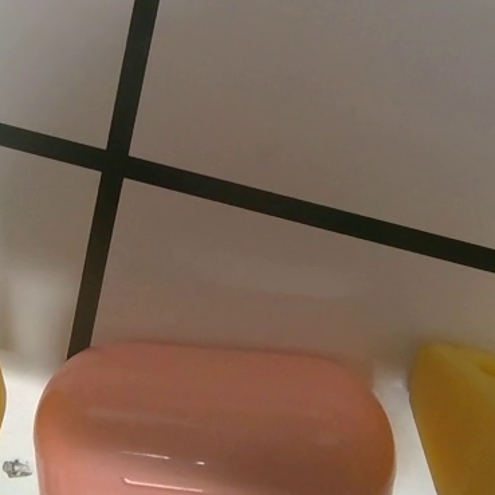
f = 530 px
The distance from the camera to the coral case near column 215, row 443 is 3 inches.
